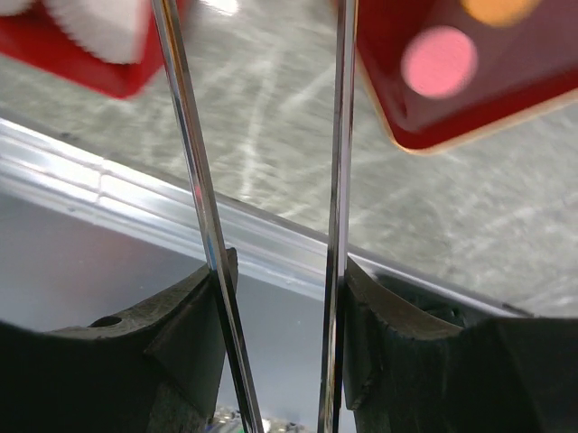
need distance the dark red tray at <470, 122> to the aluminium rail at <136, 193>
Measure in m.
0.297 metres

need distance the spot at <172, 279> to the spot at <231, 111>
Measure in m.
0.236 metres

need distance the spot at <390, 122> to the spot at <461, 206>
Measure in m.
0.120 metres

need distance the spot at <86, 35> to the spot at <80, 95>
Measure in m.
0.063 metres

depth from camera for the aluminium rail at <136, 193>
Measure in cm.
34.1 centimetres

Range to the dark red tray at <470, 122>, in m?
0.260 metres

